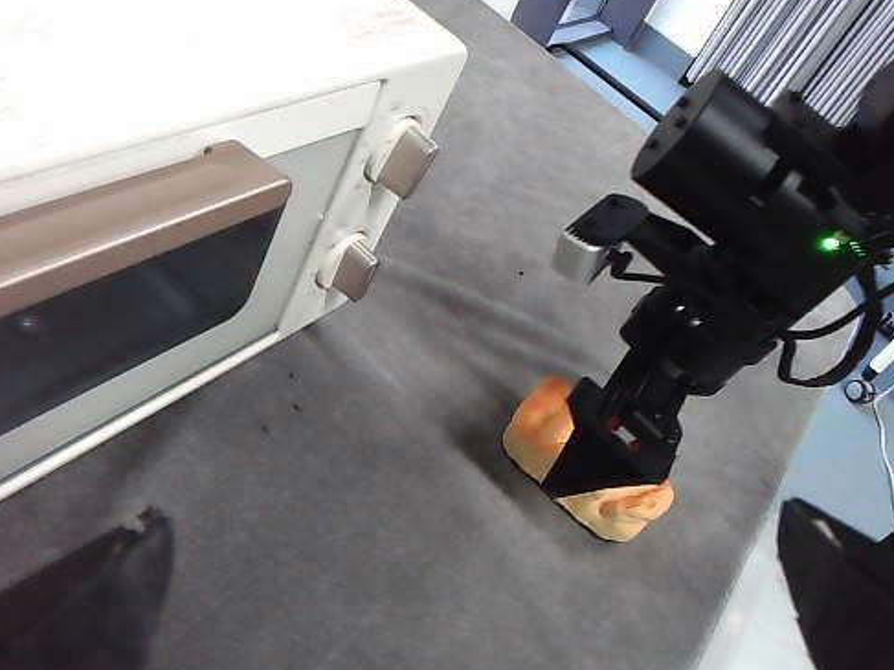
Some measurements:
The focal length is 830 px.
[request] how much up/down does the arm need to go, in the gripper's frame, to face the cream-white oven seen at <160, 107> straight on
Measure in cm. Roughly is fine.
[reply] 4 centimetres up.
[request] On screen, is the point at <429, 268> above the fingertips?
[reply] Yes.
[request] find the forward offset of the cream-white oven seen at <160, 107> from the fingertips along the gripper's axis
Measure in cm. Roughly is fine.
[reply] 16 centimetres.
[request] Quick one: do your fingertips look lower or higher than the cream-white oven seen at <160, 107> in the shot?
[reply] Lower.
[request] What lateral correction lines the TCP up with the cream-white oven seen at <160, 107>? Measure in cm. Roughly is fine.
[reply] 10 centimetres left.
